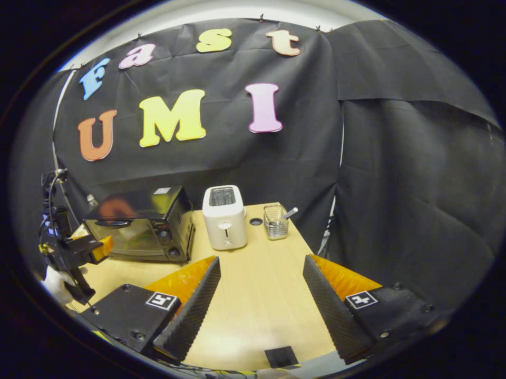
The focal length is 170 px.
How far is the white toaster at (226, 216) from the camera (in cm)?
50.6
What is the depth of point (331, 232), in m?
1.03
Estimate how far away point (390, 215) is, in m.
0.56
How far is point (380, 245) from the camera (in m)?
0.61
